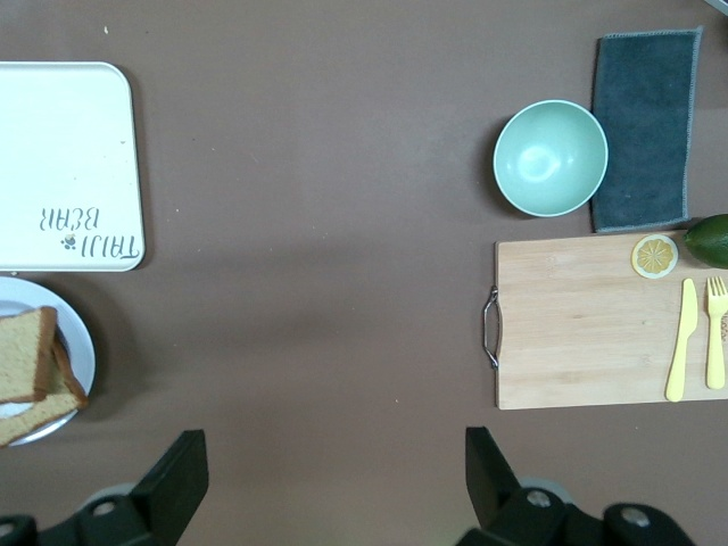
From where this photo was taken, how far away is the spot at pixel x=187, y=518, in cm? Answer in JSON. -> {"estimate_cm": 13.3}
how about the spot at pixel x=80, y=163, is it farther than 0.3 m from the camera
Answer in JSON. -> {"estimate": true}
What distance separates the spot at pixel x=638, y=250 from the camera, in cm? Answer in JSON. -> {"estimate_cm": 56.5}
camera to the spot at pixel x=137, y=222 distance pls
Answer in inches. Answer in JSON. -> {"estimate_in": 23.0}
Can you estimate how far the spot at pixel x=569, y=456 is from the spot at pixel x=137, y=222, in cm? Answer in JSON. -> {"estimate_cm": 68.8}
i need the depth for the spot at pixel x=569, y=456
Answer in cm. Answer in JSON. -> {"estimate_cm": 63.2}
